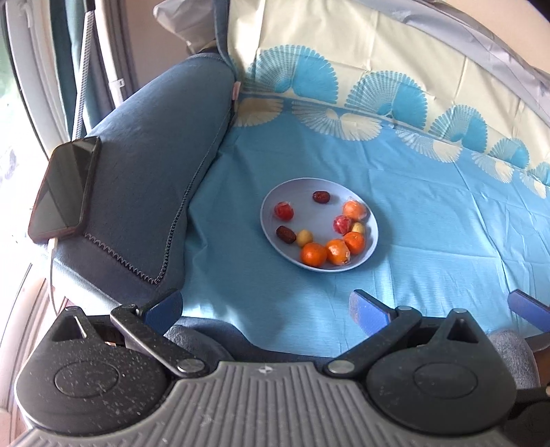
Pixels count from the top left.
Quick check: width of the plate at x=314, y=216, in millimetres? 198
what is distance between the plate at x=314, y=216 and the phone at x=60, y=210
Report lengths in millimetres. 378
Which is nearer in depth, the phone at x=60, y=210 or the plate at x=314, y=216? phone
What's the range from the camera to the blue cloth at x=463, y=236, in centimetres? 43.1
